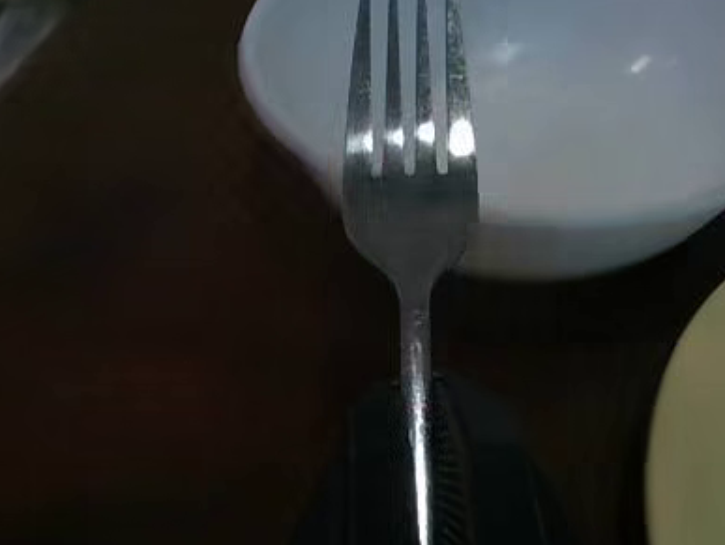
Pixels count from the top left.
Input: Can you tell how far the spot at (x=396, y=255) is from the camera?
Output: Depth: 12.1 cm.
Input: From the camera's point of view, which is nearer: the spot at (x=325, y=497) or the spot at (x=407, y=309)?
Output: Pretty sure it's the spot at (x=325, y=497).
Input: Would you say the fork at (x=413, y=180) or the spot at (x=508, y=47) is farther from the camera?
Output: The spot at (x=508, y=47) is the farther one.
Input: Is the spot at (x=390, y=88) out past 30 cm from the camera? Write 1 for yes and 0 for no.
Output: 0
